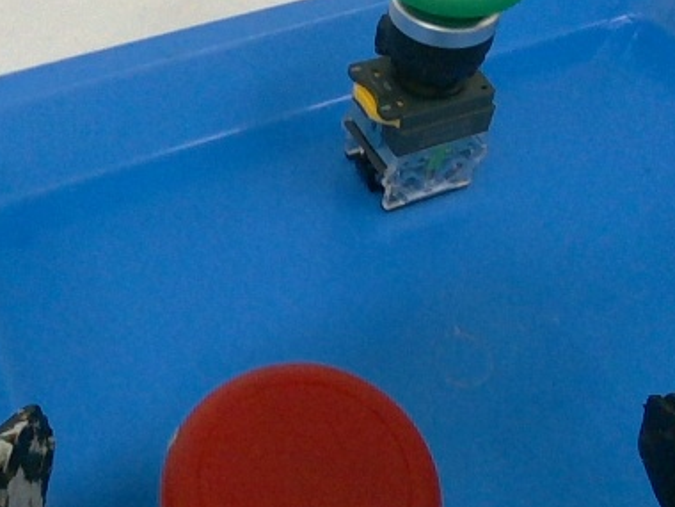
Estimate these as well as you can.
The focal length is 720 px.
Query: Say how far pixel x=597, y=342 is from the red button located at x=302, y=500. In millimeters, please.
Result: They're about 137 millimetres apart.
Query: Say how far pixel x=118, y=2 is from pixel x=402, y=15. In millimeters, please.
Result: They're about 163 millimetres apart.
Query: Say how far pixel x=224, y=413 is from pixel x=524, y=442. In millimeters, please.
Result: They're about 109 millimetres apart.
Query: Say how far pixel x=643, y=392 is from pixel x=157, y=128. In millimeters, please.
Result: They're about 164 millimetres apart.
